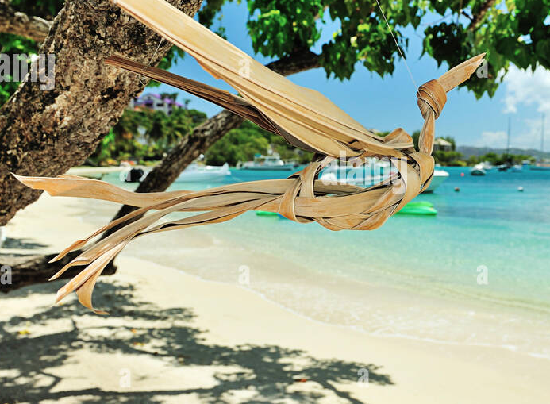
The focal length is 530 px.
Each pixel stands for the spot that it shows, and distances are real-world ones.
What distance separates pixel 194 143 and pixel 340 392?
9.84 feet

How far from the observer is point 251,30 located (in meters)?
5.54

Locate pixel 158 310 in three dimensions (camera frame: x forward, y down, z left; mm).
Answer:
(8727, 1699, 1759)

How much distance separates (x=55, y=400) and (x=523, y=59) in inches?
187

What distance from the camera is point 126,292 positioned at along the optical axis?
385 inches

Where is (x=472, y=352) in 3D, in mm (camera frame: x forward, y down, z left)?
(7066, 2103, -2746)

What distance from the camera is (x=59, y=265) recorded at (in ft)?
15.7

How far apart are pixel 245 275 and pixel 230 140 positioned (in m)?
55.8

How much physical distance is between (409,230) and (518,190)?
35921 millimetres

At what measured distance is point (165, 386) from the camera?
18.2ft

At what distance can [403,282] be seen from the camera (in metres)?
12.3

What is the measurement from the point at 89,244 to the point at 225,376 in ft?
16.8

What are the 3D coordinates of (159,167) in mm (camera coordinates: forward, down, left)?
(4250, -262, 841)

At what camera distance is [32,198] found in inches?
106

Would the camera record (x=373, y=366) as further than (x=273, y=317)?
No

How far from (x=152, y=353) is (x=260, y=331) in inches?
69.8

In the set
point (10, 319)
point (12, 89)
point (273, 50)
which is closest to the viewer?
point (273, 50)

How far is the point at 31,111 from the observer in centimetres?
209

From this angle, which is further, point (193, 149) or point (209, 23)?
point (209, 23)

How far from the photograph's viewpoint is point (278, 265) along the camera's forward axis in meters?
14.3

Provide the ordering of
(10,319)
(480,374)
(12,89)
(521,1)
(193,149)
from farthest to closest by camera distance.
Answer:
(12,89), (10,319), (480,374), (193,149), (521,1)

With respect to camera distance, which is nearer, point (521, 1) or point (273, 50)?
point (521, 1)

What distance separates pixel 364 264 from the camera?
569 inches
